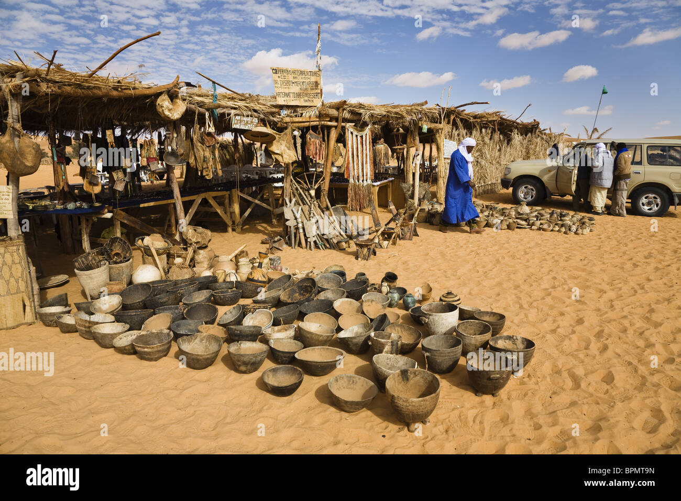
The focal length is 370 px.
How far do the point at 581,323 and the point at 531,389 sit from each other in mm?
1518

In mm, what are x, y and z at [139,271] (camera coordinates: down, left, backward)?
(306, 2902, -5391)

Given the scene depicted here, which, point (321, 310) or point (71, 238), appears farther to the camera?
point (71, 238)

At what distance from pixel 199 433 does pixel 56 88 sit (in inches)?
178

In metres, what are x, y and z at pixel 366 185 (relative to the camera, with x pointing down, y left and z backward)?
(-1.50, -0.60, -8.68)

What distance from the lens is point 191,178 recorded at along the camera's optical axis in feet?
38.0

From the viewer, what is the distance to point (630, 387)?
10.4 ft

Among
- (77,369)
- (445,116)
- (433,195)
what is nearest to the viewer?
(77,369)

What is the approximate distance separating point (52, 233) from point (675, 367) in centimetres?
1159

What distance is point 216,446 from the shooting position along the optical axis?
2668mm

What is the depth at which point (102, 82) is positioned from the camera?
16.4 ft

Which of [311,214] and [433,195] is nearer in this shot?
[311,214]

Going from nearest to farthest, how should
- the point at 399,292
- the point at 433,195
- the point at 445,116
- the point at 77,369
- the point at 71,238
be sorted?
the point at 77,369
the point at 399,292
the point at 71,238
the point at 445,116
the point at 433,195

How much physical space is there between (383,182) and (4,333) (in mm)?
9110

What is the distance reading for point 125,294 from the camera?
5004 millimetres

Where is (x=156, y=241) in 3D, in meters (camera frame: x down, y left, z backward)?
(-0.15, 3.10, -6.31)

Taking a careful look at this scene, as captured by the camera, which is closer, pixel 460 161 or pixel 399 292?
pixel 399 292

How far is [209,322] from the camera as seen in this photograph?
4.37m

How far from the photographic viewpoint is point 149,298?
15.3 feet

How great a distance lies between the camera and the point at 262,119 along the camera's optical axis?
24.5 feet

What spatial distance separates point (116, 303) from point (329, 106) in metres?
5.65

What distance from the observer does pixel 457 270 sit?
6203mm

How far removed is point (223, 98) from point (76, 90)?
266 cm
